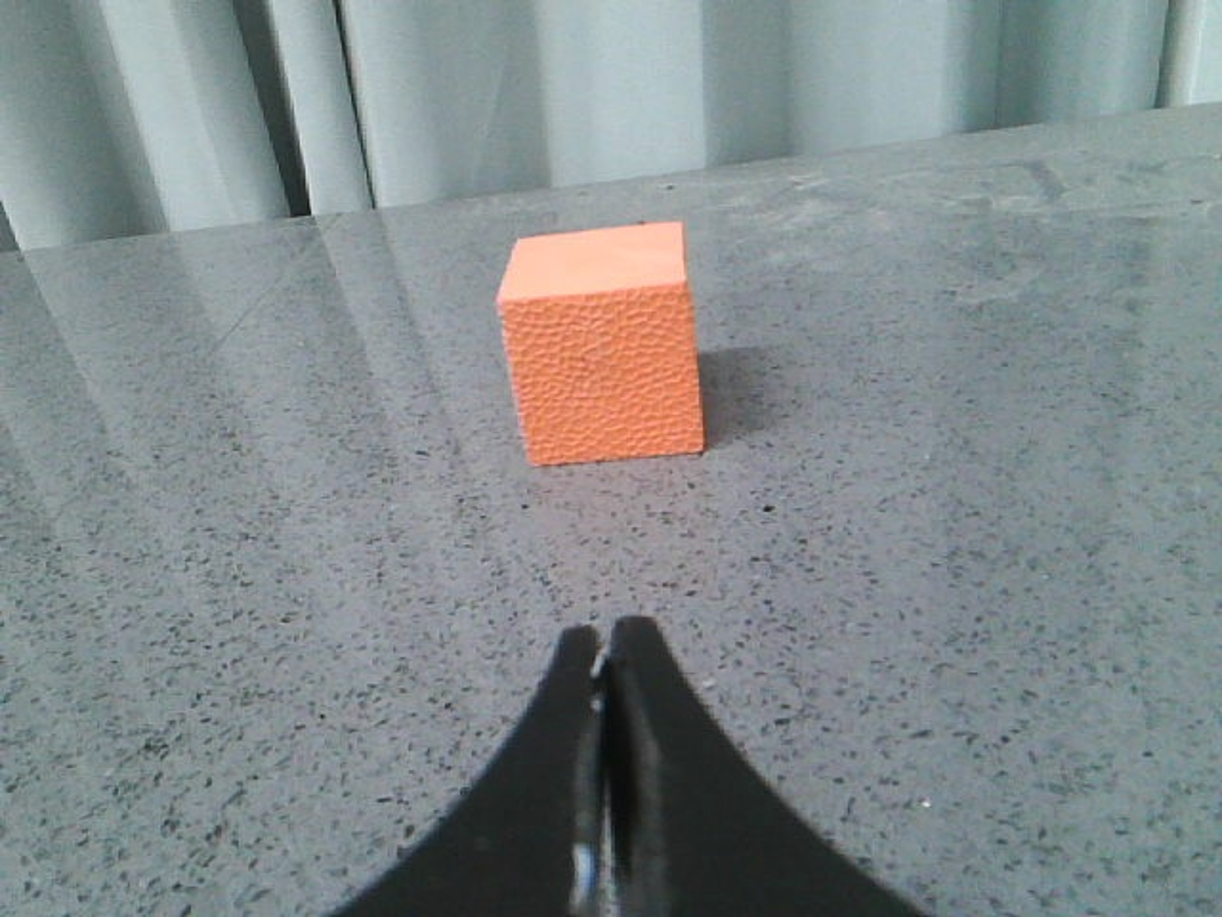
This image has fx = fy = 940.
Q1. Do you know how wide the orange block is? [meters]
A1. 0.058

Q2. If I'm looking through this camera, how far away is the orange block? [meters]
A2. 0.293

